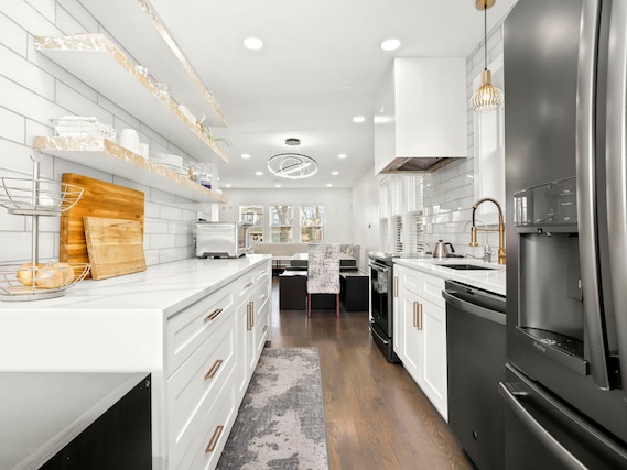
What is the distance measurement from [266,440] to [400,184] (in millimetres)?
4278

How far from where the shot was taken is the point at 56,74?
139cm

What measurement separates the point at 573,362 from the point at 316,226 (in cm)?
994

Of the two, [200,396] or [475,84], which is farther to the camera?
[475,84]

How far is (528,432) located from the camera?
2.90 ft

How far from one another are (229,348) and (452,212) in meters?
2.30

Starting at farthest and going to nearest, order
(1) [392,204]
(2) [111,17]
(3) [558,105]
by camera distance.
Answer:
1. (1) [392,204]
2. (2) [111,17]
3. (3) [558,105]

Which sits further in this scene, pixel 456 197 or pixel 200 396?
pixel 456 197

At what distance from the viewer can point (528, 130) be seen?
0.86 m

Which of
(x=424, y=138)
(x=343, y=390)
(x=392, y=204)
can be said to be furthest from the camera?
(x=392, y=204)

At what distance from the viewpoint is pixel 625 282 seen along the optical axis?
0.55 meters

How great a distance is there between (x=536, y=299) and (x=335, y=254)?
12.6 ft

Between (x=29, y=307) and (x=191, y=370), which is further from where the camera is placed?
(x=191, y=370)

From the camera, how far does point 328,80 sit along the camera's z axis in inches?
126

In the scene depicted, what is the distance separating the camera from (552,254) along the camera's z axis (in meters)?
0.86

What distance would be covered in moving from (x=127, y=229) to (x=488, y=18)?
2.78 m

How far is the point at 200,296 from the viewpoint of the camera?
117 cm

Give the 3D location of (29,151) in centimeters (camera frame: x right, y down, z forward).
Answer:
(-112, -33, 124)

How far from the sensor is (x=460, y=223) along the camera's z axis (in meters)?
2.87

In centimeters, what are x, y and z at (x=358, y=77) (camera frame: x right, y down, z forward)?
(43, -151, 314)

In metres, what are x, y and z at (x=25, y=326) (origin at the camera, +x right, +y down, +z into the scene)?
(-0.77, 0.24, 0.84)

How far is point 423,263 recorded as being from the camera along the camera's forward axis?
2.33 meters

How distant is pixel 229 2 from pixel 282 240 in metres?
8.68
